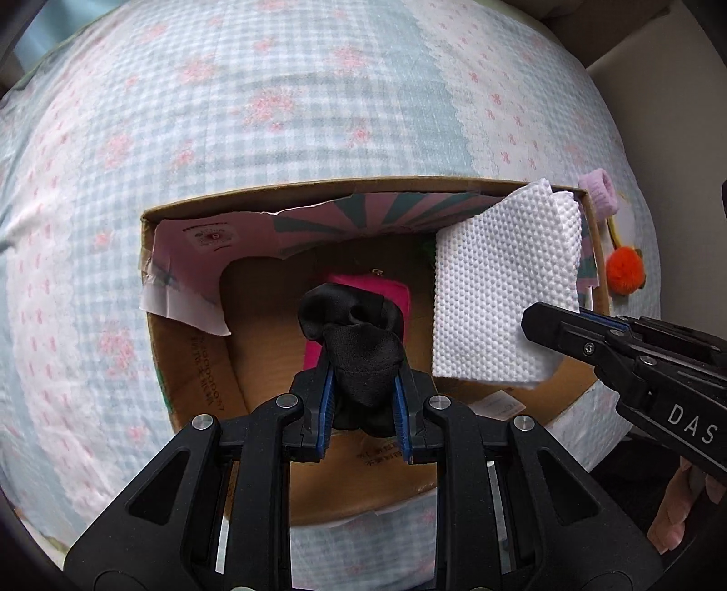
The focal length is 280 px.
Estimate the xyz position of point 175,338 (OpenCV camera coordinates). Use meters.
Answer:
(-0.093, 0.029, 0.113)

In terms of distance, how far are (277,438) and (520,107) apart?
0.452 m

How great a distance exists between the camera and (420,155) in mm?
252

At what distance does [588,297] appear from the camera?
0.192m

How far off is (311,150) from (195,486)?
24.3cm

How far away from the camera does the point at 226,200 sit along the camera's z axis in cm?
11.7

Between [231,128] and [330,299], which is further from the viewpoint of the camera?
[231,128]

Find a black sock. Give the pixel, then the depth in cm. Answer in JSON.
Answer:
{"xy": [359, 337], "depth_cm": 10.4}

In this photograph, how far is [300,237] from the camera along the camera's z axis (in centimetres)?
17.9

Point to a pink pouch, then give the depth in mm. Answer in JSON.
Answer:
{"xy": [400, 291], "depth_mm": 197}

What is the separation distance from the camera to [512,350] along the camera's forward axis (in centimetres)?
13.0

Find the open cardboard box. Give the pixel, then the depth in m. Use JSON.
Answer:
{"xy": [191, 364], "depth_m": 0.124}

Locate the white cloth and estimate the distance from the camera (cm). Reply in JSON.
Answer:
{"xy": [500, 291], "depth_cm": 14.2}

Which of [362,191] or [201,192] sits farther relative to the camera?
[201,192]

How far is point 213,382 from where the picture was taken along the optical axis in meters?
0.144

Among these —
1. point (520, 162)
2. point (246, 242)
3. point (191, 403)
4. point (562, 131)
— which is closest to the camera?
point (191, 403)

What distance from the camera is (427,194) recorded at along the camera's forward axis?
0.152m

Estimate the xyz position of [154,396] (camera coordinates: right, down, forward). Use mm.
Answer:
(-177, 98, 172)

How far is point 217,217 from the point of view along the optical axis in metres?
0.127

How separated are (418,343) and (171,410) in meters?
0.192

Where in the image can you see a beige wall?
[645,59]

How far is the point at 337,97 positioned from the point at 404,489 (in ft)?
1.053
